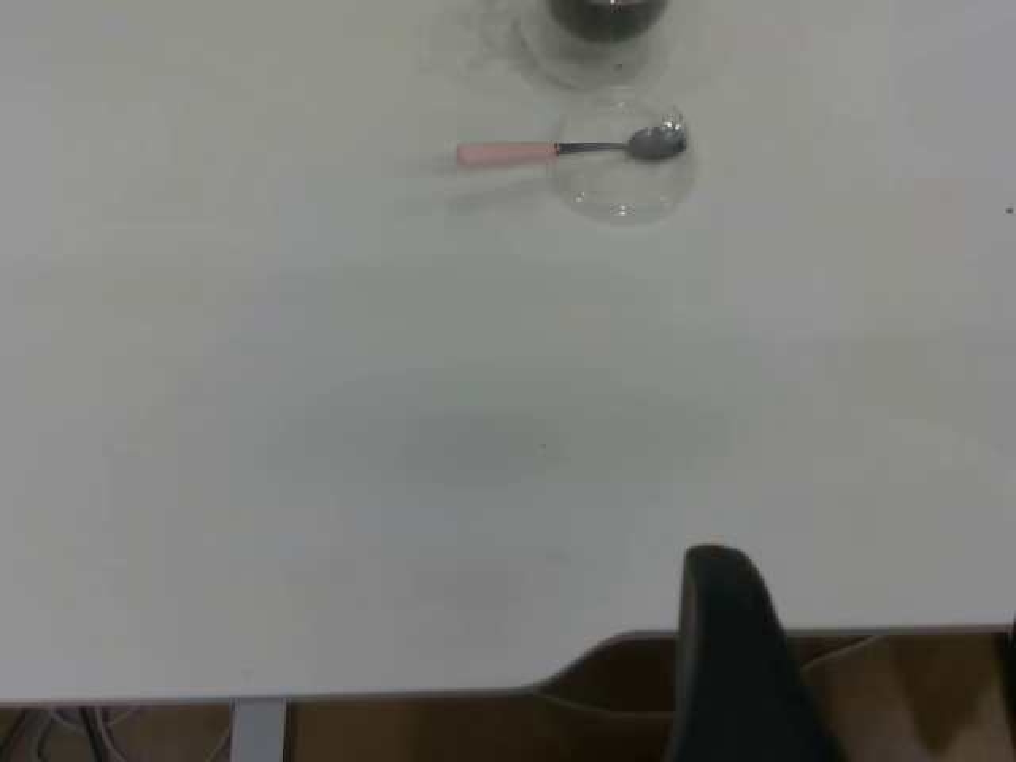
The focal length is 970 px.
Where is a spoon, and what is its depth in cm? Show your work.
Position in the image: (661, 142)
Edges: (464, 165), (687, 135)
Apparent span = sqrt((687 - 464)^2 + (165 - 135)^2) = 225 px
True span ≈ 13.4 cm
Distance = focal length * true span / apparent span = 970 * 13.4 / 225 = 57.8 cm
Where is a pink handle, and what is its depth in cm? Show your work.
Position in the image: (478, 154)
Edges: (456, 155), (556, 151)
Apparent span = sqrt((556 - 456)^2 + (155 - 151)^2) = 100 px
True span ≈ 5.9 cm
Distance = focal length * true span / apparent span = 970 * 5.9 / 100 = 57.2 cm
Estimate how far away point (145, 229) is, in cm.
54.5
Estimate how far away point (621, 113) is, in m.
0.591
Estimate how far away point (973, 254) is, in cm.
56.1
